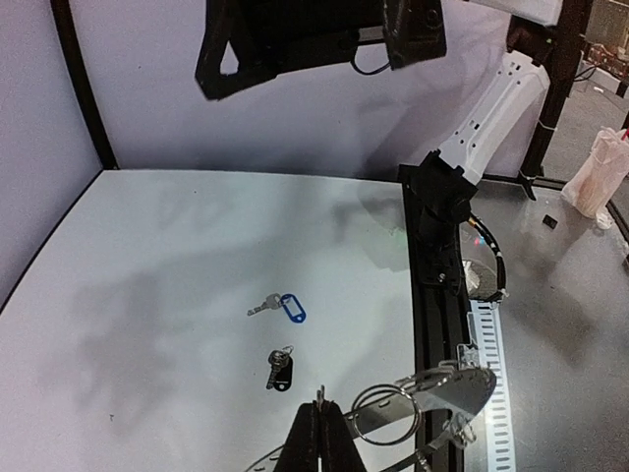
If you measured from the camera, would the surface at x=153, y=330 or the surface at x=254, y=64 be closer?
The surface at x=254, y=64
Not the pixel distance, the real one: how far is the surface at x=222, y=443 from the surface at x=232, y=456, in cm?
2 centimeters
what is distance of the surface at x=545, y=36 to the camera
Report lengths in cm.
29 centimeters
